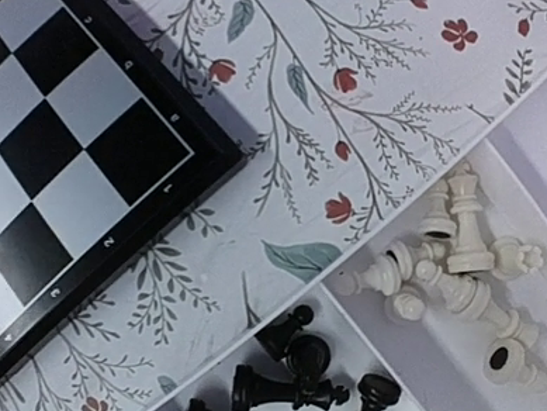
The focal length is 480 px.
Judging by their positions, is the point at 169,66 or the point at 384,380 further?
the point at 169,66

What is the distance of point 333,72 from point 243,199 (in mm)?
67

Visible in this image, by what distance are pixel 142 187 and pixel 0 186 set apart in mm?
66

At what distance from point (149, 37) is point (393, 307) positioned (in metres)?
0.16

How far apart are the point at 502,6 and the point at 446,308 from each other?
145 mm

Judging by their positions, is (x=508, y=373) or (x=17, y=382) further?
(x=17, y=382)

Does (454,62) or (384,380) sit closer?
(384,380)

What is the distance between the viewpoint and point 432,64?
0.20 meters

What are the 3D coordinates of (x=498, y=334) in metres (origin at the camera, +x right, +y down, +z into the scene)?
(0.094, 0.053, 0.180)

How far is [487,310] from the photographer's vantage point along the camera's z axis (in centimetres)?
17.9

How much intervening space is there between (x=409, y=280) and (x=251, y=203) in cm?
7.2

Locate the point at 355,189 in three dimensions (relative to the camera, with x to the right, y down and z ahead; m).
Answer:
(0.033, -0.007, 0.195)

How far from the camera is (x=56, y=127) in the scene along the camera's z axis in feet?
0.60

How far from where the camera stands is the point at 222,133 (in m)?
0.18

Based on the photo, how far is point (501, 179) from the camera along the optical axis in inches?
6.92

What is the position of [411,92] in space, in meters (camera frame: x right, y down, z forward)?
(0.060, -0.049, 0.198)

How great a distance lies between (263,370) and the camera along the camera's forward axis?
0.18m

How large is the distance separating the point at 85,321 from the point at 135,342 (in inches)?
0.97

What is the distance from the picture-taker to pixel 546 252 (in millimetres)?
177

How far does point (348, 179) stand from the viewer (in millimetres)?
195

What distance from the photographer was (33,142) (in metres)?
0.18
